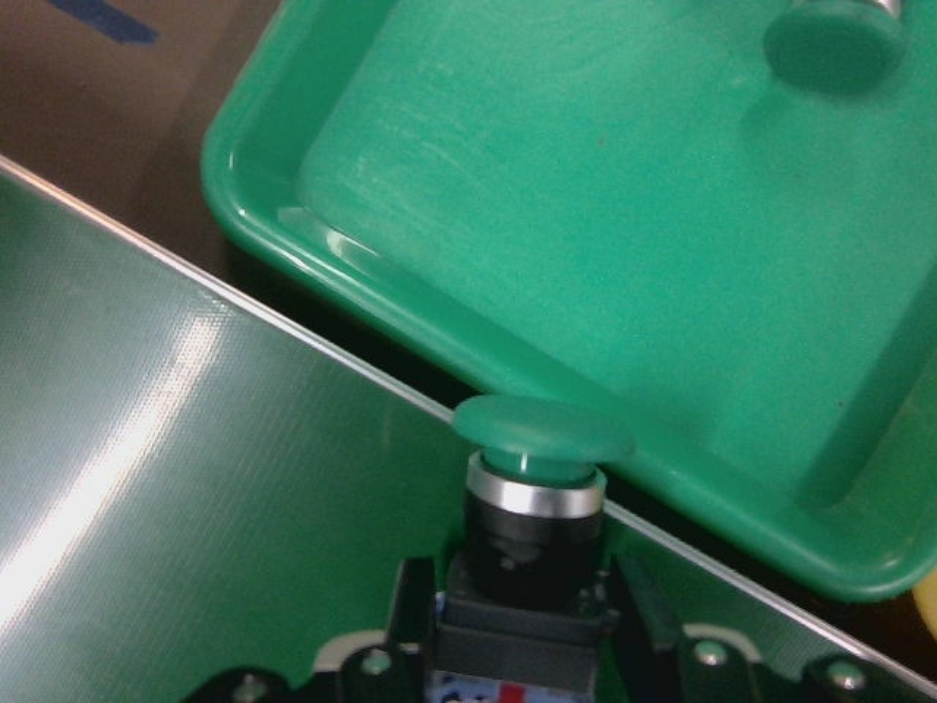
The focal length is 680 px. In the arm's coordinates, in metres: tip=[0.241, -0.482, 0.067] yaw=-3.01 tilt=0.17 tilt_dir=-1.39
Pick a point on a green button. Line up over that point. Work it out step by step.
Green button: pixel (545, 443)
Where the gripper would land: (521, 596)
Gap right in the image: about 0.004 m
Gap up in the image: about 0.039 m
Image right, in the arm's axes = (cos(yaw), sin(yaw)) = (cos(-3.01), sin(-3.01)) = (-0.991, -0.131)
Image up, in the arm's axes = (-sin(yaw), cos(yaw)) = (0.131, -0.991)
Move = gap right * image right + gap up * image up = 0.004 * (-0.991, -0.131) + 0.039 * (0.131, -0.991) = (0.001, -0.039) m
Goal = tip + move = (0.241, -0.482) + (0.001, -0.039) = (0.242, -0.521) m
Distance to move = sqrt(0.001^2 + (-0.039)^2) = 0.039 m
Lined up before moving (within 0.02 m)? 0.039 >= 0.02, so no
